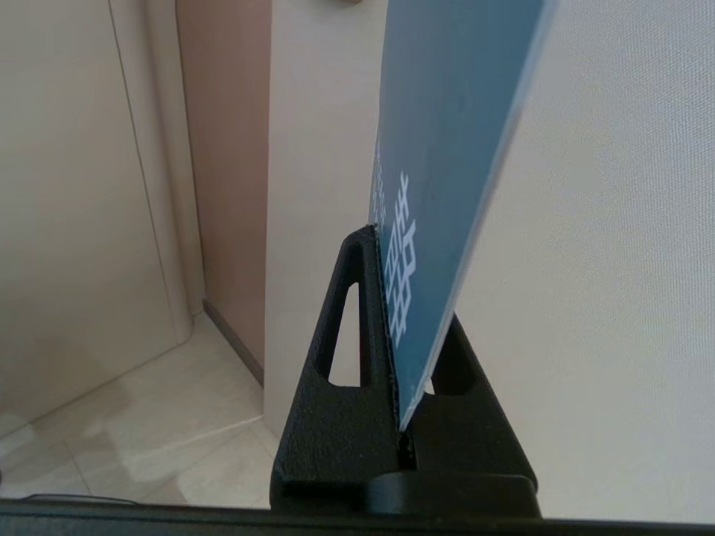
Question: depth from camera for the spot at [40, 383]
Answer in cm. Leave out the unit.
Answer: 89.1

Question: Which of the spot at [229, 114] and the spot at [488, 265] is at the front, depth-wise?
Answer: spot at [488, 265]

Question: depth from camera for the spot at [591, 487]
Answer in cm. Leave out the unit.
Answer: 40.8

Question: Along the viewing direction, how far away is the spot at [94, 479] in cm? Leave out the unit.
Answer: 88.5

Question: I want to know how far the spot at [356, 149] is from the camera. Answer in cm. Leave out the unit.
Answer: 43.5

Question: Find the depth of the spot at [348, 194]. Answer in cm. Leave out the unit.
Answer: 47.4

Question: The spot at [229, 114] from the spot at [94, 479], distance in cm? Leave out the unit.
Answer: 72.9

